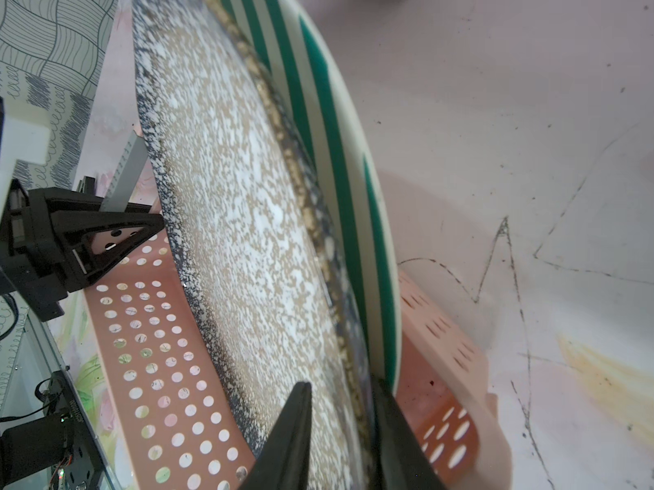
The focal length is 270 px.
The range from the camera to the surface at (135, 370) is 23.4 cm.
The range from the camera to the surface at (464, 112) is 17.1 cm.
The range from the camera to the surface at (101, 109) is 47.8 cm.
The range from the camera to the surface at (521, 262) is 15.1 cm.
